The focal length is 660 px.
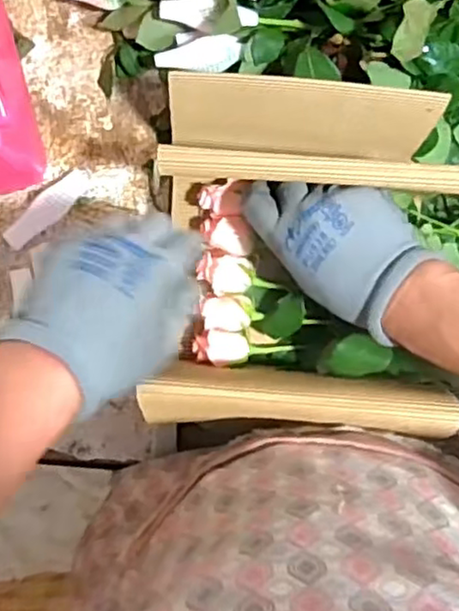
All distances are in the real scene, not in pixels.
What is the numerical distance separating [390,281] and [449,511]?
135 millimetres

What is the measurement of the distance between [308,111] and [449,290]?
18.6 centimetres

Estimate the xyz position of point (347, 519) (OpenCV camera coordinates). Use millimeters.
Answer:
(58, 101, 356)

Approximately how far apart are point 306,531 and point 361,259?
0.578 feet

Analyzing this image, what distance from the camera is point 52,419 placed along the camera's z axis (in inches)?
14.30

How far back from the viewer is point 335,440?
1.494 ft

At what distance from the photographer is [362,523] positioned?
13.99 inches

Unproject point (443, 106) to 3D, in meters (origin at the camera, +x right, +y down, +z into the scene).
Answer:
(0.161, -0.150, 0.478)

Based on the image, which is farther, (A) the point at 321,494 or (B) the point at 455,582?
(A) the point at 321,494

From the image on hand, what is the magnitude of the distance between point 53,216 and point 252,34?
0.243 meters

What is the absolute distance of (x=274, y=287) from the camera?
1.770 feet

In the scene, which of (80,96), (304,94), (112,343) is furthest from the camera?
(80,96)

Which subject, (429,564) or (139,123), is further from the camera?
(139,123)

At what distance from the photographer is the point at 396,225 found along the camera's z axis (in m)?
0.445

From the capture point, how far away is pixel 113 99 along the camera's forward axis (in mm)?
593

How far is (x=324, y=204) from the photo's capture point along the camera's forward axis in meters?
0.443

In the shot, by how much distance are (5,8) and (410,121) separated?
390 millimetres

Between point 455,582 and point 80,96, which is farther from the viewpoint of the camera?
point 80,96

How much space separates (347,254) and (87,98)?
306 millimetres

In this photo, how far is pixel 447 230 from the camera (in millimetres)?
524

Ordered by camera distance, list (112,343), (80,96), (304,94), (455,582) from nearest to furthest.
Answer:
(455,582) < (112,343) < (304,94) < (80,96)

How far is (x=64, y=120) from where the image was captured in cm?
59.5

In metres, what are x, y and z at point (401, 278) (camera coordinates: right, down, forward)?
(0.112, -0.020, 0.437)
